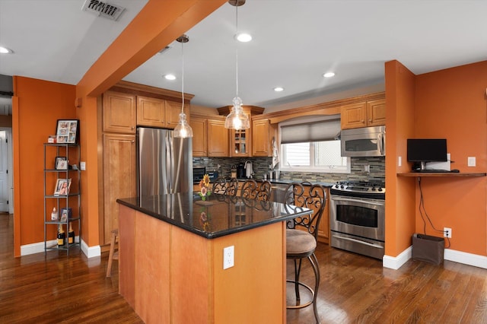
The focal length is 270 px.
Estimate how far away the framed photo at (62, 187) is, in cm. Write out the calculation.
Endpoints: (54, 187), (70, 187)
Physical size ≈ 22.4 cm
Apparent size = 70 - 54 = 16 px
Distance from the camera = focal length × physical size / apparent size = 270 × 22.4 / 16 = 378.0 cm
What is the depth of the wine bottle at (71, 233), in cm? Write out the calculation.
Endpoints: (71, 222), (70, 244)
Physical size ≈ 32.7 cm
Apparent size = √((71 - 70)² + (244 - 222)²) = 22 px
Distance from the camera = focal length × physical size / apparent size = 270 × 32.7 / 22 = 401.3 cm
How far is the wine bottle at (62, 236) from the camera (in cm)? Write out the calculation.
Endpoints: (62, 224), (60, 246)
Physical size ≈ 31.5 cm
Apparent size = √((62 - 60)² + (246 - 224)²) = 22 px
Distance from the camera = focal length × physical size / apparent size = 270 × 31.5 / 22 = 386.6 cm
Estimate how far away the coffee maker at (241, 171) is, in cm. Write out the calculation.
Endpoints: (240, 162), (241, 179)
Physical size ≈ 36.2 cm
Apparent size = √((241 - 240)² + (179 - 162)²) = 17 px
Distance from the camera = focal length × physical size / apparent size = 270 × 36.2 / 17 = 574.9 cm
